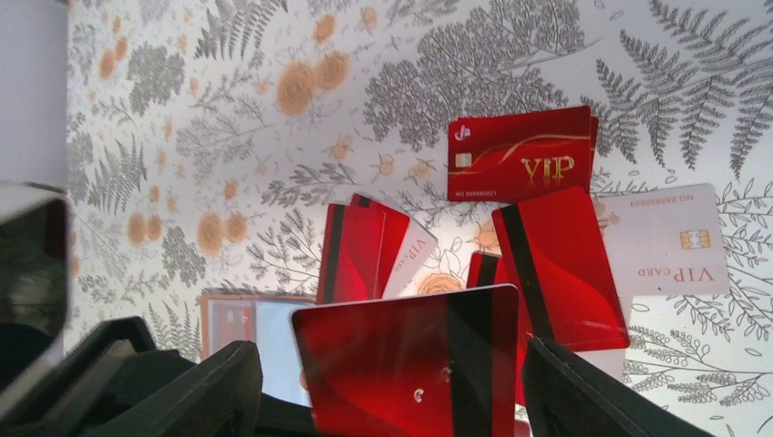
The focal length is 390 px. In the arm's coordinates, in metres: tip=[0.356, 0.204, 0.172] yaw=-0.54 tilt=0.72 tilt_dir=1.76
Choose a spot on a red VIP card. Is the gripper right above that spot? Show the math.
Red VIP card: at (409, 360)
Where the gripper would land: (396, 360)
Offset right in the image: about 0.004 m
Offset up in the image: about 0.000 m
Image right, in the arm's axes = (cos(yaw), sin(yaw)) = (cos(-0.54), sin(-0.54)) = (0.858, -0.514)
Image up, in the arm's axes = (-sin(yaw), cos(yaw)) = (0.514, 0.858)
Move = offset right * image right + offset up * image up = 0.004 * (0.858, -0.514) + 0.000 * (0.514, 0.858) = (0.003, -0.002) m
Goal = tip + move = (0.356, 0.204) + (0.003, -0.002) = (0.359, 0.202) m
Distance to move = sqrt(0.003^2 + (-0.002)^2) = 0.004 m
Lined up (within 0.02 m)? 0.004 < 0.02, so yes
